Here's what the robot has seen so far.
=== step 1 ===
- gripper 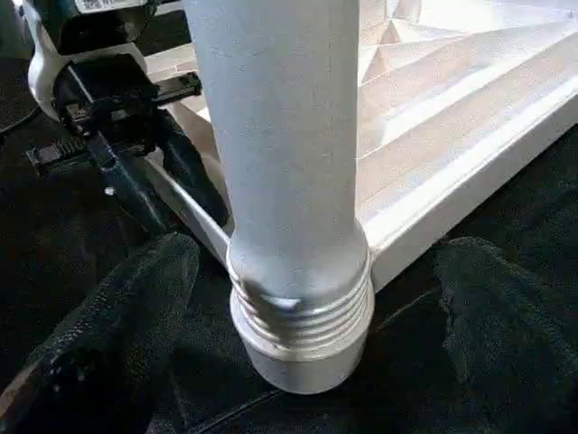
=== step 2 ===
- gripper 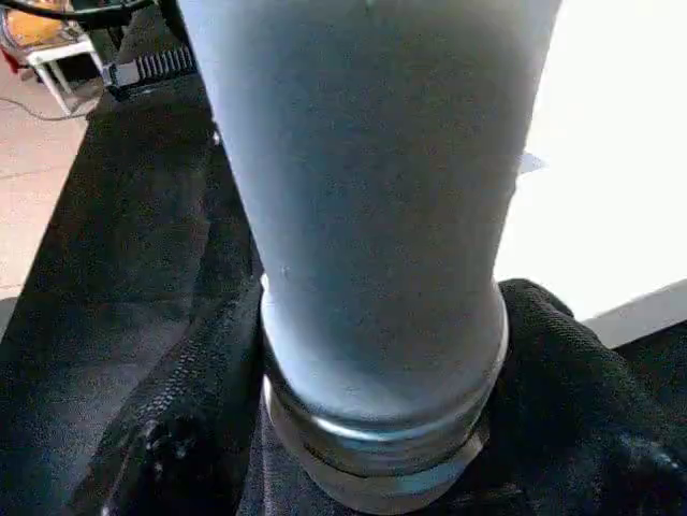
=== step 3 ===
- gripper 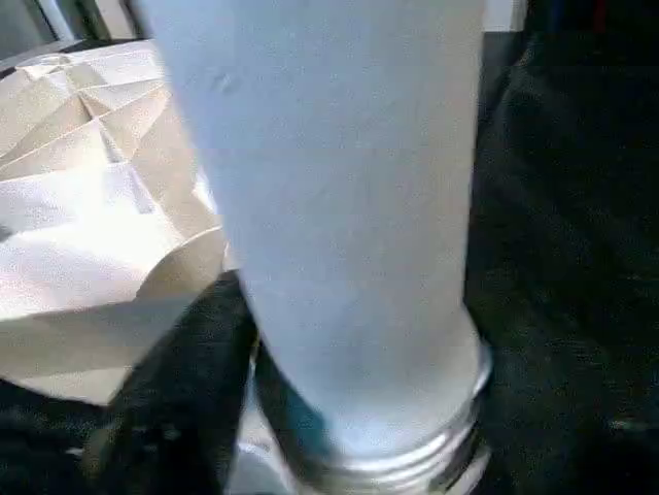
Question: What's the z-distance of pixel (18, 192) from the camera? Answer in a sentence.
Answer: Pixel (18, 192) lies at roughly 29.8 centimeters from the camera.

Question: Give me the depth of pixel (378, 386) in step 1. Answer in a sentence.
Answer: The picture puts pixel (378, 386) in step 1 at a depth of 15.1 centimeters.

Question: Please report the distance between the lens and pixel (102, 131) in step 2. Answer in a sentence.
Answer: The z-distance from the camera to pixel (102, 131) in step 2 is 26.7 centimeters.

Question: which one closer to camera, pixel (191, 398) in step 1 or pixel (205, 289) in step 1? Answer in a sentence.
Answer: Comparing pixel (191, 398) in step 1 with pixel (205, 289) in step 1, the nearer to the camera is pixel (191, 398) in step 1.

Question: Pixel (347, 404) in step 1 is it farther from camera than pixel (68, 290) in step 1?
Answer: No.

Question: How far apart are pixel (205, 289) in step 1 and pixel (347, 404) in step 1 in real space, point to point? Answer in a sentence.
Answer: The distance from pixel (205, 289) in step 1 to pixel (347, 404) in step 1 is 9.5 centimeters.

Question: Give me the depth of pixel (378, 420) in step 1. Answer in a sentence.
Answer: From the lens, pixel (378, 420) in step 1 is about 14.0 centimeters away.

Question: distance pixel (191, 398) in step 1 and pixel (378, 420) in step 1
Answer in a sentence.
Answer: The distance of pixel (191, 398) in step 1 from pixel (378, 420) in step 1 is about 7.9 centimeters.

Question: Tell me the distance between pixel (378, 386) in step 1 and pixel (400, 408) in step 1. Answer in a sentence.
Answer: The distance of pixel (378, 386) in step 1 from pixel (400, 408) in step 1 is about 1.2 centimeters.

